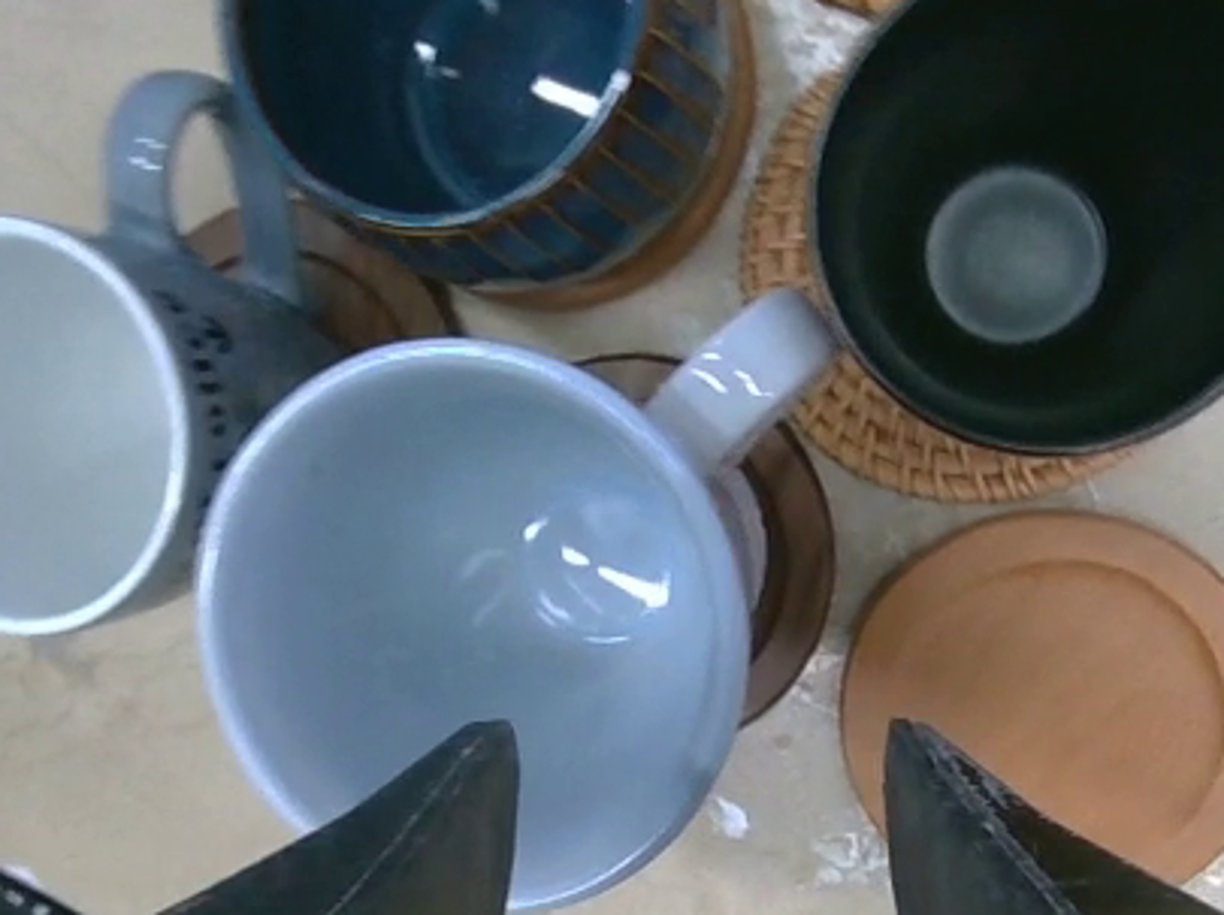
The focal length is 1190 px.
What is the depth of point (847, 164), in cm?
17.3
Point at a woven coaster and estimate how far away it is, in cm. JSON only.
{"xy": [853, 421], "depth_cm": 25.2}
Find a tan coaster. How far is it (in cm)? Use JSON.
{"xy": [1068, 647], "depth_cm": 24.9}
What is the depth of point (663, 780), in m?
0.178
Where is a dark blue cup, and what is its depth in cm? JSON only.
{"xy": [491, 58], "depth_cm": 25.1}
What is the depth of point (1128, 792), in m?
0.252
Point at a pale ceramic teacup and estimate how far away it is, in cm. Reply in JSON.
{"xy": [457, 536], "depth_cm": 21.3}
